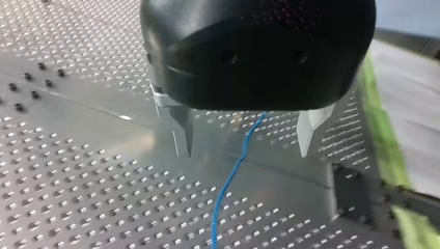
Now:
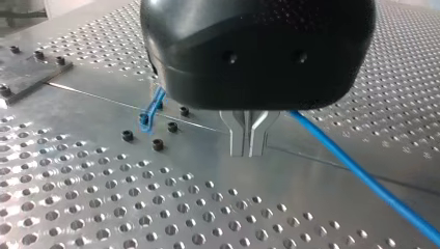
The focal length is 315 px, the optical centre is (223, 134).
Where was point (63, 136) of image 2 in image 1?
out of view
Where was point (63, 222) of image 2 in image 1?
out of view
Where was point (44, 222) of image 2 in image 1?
out of view
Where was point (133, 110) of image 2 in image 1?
[6, 79]
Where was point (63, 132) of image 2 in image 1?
out of view
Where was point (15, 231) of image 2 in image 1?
out of view
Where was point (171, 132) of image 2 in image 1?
[34, 98]
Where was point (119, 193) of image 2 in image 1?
out of view
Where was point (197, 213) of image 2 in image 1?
[37, 153]
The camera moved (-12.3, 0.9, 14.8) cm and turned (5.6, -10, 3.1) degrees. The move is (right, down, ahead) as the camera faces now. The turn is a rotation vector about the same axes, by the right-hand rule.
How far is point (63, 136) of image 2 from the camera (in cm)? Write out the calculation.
In image 1: out of view, so can't triangulate
Depth ≈ 28.3 cm
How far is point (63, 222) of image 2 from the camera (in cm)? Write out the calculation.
In image 1: out of view, so can't triangulate
Depth ≈ 21.5 cm
